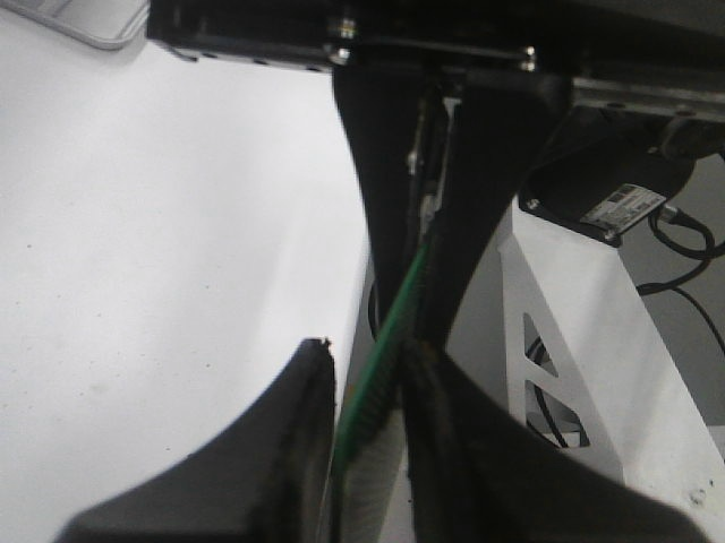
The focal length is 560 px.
> What's the distance to pixel (723, 493) from the camera position? Round it.
15 inches
> Report the depth value at pixel (253, 394). Round it.
11 inches
> From this vantage point, how far off is pixel (96, 430)? Round it.
9 inches
> in the picture how much farther away pixel (279, 196) is than pixel (186, 49)
Round it.
9 inches
> Estimate the camera's range to pixel (216, 225). Round it.
13 inches
